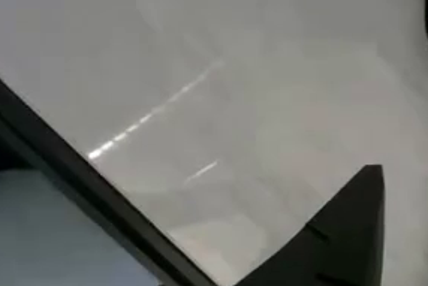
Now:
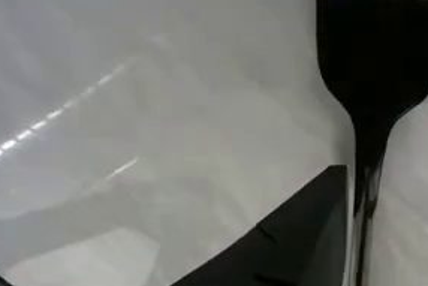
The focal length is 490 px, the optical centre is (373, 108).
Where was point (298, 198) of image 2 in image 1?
on the gripper
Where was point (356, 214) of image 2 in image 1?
out of view
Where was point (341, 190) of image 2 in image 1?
on the gripper
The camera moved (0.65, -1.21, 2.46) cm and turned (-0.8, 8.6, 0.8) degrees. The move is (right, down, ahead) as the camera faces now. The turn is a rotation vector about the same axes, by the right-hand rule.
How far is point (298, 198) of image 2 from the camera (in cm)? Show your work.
Same point in image 1: it moves with the camera, so can't triangulate
Depth ≈ 8.6 cm
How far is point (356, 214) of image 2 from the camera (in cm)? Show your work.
Same point in image 1: out of view, so can't triangulate
Depth ≈ 12.2 cm
